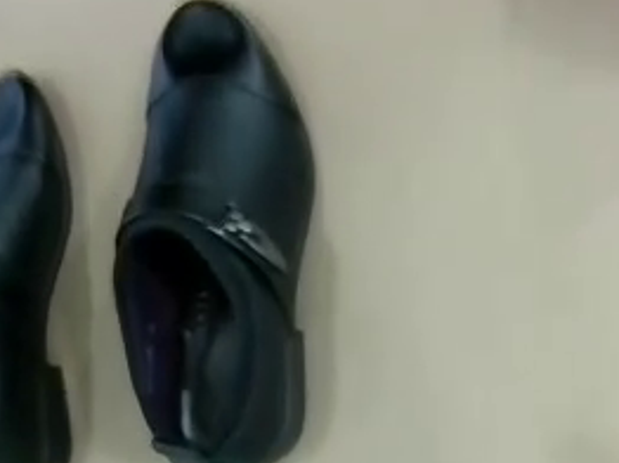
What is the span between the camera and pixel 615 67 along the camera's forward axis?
439 mm

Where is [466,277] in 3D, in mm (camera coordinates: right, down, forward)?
(83, 23, 448)

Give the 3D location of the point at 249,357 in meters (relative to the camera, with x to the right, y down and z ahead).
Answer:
(-0.028, 0.059, 0.400)

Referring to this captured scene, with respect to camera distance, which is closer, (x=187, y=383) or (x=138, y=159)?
(x=187, y=383)

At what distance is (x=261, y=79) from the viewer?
0.474 metres

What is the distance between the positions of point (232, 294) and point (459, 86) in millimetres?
174

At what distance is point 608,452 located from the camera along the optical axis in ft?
1.341

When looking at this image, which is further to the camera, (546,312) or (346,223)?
(346,223)

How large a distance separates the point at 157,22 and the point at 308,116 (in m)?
0.126

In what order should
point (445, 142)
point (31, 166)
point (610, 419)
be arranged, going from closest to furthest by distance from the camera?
point (610, 419), point (445, 142), point (31, 166)

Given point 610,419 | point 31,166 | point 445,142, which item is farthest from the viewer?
point 31,166

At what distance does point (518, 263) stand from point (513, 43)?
121 mm

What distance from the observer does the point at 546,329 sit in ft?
1.409

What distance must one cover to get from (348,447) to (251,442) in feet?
0.234

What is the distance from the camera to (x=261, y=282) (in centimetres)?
41.4

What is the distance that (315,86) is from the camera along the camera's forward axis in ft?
1.621

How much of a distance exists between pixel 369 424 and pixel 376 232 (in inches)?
4.06

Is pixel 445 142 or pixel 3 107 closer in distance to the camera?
pixel 445 142

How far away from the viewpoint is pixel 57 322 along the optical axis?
52.9 centimetres

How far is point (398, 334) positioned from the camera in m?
0.456

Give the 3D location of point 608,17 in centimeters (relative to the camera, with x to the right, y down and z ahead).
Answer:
(16.2, -12.0, 44.3)

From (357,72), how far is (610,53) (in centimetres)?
14.1

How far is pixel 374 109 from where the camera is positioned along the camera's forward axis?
0.480m
